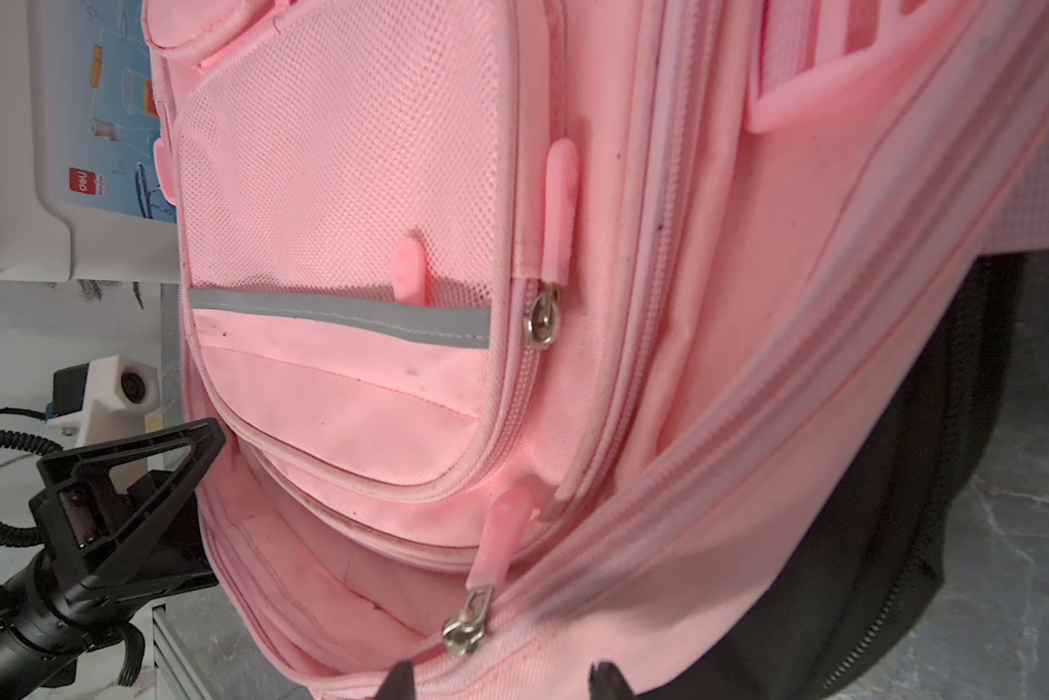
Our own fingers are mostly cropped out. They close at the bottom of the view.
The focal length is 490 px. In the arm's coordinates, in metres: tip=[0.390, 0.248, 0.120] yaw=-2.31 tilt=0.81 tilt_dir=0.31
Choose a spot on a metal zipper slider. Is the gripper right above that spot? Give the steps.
Metal zipper slider: pixel (463, 630)
Where the gripper would land: (562, 648)
Offset right in the image ~ -0.018 m
Offset up in the image ~ 0.002 m
Image right, in the arm's axes = (cos(yaw), sin(yaw)) = (cos(-2.31), sin(-2.31)) = (-0.674, -0.739)
Image up, in the arm's axes = (-sin(yaw), cos(yaw)) = (0.739, -0.674)
Move = offset right * image right + offset up * image up = -0.018 * (-0.674, -0.739) + 0.002 * (0.739, -0.674) = (0.014, 0.012) m
New position = tip + move = (0.390, 0.248) + (0.014, 0.012) = (0.404, 0.260) m
Length of the move = sqrt(0.014**2 + 0.012**2) = 0.018 m
Lined up (within 0.02 m)? 0.018 < 0.02, so yes
